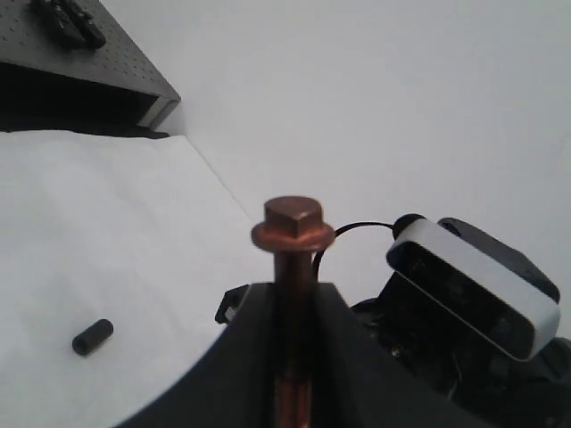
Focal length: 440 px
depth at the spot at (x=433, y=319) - 8.2in
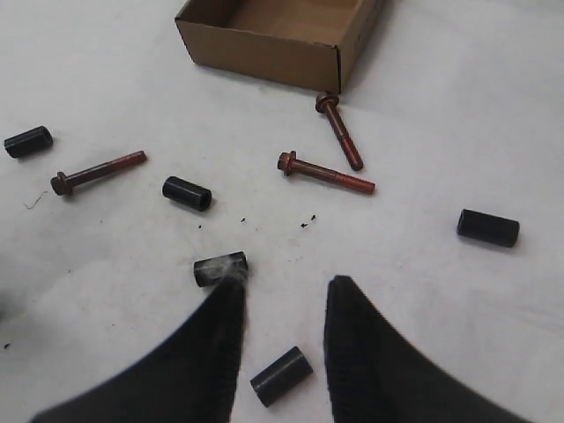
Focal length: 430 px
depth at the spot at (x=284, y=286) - 11.4in
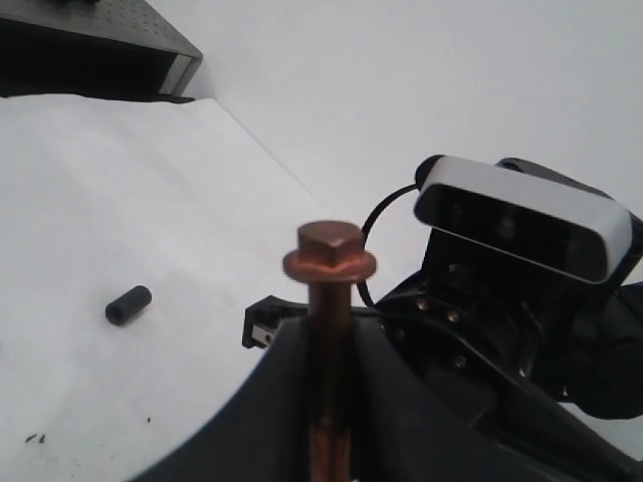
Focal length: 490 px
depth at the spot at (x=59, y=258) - 14.9in
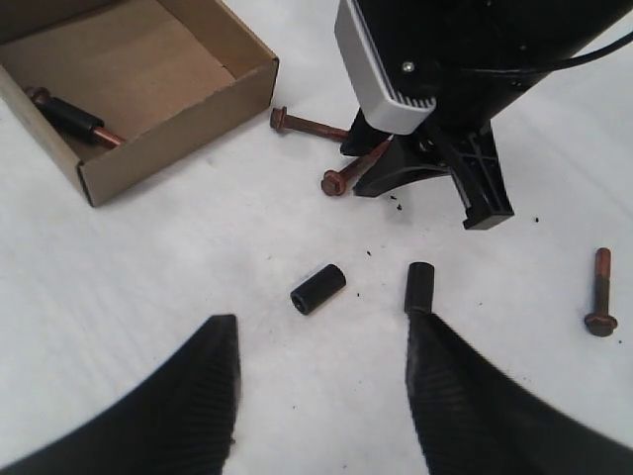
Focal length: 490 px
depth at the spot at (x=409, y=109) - 8.2in
